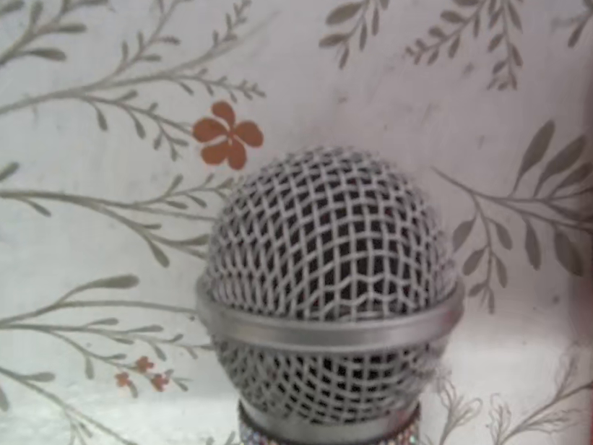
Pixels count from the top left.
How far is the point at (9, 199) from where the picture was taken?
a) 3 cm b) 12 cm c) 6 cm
b
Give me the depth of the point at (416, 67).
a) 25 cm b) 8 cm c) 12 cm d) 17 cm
c
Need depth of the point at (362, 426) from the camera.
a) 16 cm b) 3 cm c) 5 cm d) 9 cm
d
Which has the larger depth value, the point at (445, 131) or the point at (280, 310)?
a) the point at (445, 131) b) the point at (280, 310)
a
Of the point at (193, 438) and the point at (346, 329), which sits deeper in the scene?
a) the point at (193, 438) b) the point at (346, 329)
a
